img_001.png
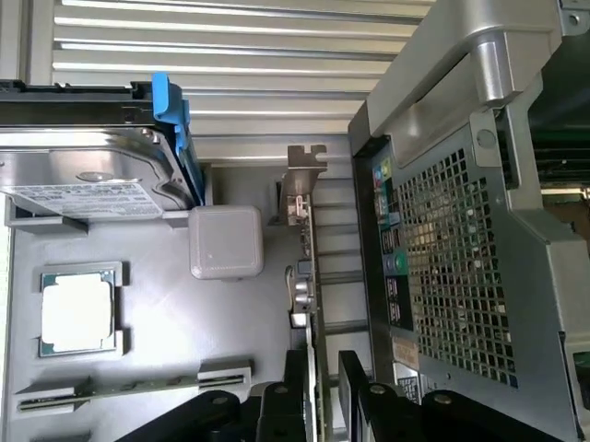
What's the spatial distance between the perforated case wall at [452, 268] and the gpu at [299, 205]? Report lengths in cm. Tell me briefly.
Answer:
Best guess: 9.0cm.
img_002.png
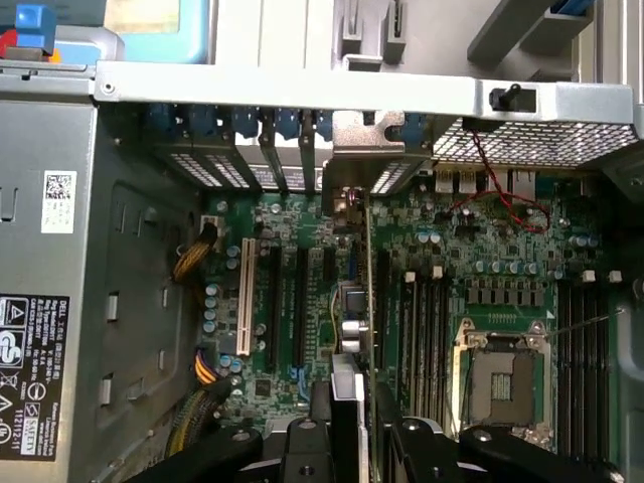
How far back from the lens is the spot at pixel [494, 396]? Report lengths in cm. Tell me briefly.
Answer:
About 30.0cm.
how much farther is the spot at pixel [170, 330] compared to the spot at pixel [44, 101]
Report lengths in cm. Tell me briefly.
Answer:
By about 9.9cm.
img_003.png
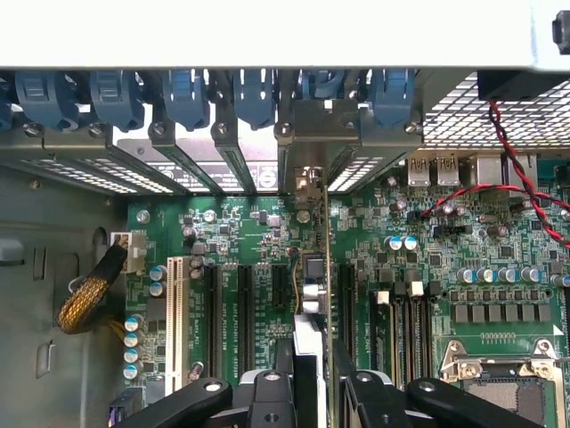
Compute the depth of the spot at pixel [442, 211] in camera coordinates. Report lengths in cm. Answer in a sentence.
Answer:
The camera is 21.3cm from the spot at pixel [442, 211].
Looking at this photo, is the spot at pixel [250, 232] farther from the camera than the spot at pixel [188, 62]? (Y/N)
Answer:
Y
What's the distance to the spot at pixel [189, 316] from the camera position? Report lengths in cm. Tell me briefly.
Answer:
Approximately 21.2cm.
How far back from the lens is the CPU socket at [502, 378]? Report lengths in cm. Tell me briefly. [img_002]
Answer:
Approximately 30.1cm.
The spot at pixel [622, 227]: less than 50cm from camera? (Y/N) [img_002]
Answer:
Y
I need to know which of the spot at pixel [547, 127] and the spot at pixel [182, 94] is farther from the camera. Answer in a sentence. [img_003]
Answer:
I think the spot at pixel [547, 127].
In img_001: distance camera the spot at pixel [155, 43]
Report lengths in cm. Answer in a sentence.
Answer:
It's about 30.5cm away.
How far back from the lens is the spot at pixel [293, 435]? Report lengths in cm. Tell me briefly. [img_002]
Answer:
Maybe 9.6cm.
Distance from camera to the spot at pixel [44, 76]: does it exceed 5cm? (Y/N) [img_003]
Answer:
Y
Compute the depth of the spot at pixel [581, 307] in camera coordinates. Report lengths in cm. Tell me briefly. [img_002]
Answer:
Approximately 30.3cm.
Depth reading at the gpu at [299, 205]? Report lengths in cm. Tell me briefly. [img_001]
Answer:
Roughly 20.9cm from the viewpoint.
